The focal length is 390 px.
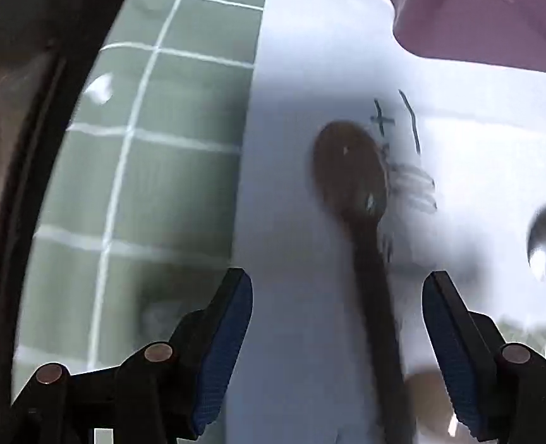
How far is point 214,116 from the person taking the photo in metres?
0.167

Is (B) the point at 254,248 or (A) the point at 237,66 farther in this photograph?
(A) the point at 237,66

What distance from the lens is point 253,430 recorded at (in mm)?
129

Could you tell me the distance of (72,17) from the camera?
0.602ft

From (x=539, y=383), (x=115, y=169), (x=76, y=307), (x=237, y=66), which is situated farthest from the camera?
(x=237, y=66)

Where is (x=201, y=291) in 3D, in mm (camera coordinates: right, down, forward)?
(-27, 26, 143)

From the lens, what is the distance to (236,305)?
0.335ft

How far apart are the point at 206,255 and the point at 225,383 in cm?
6.6

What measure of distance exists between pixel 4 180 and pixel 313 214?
0.457 feet

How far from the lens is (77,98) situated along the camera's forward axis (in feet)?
0.530

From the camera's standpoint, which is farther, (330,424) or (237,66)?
(237,66)

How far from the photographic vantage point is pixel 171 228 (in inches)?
5.84

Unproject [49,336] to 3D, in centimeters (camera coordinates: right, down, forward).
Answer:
(-8.3, 4.4, 12.1)

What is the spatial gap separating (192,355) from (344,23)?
7.62 inches

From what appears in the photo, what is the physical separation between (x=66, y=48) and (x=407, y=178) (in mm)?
189

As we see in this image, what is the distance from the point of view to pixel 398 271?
0.153 metres

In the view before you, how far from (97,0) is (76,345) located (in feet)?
0.614

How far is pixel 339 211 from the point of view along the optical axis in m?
0.160

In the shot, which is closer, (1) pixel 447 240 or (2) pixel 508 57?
(1) pixel 447 240

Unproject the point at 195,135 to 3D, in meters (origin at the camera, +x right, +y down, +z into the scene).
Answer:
(-0.034, -0.036, 0.162)

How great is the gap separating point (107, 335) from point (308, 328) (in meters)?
0.075

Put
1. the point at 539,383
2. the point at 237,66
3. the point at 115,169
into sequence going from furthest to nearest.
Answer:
1. the point at 237,66
2. the point at 115,169
3. the point at 539,383

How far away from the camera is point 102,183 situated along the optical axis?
0.146m
